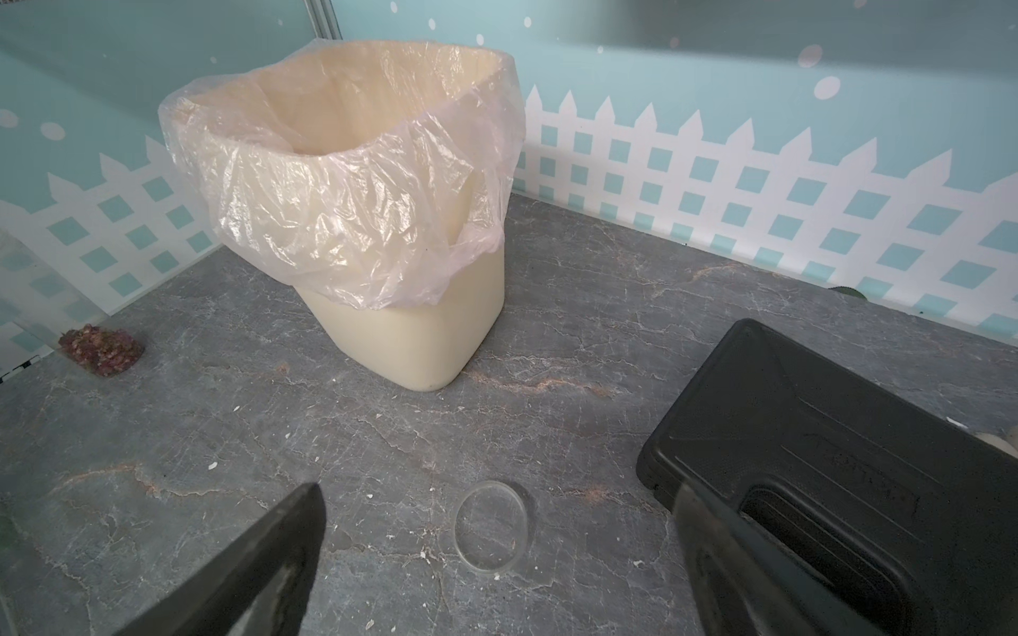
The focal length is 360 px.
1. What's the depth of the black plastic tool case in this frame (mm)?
240 millimetres.
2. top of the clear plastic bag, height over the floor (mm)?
Its top is 268 millimetres up.
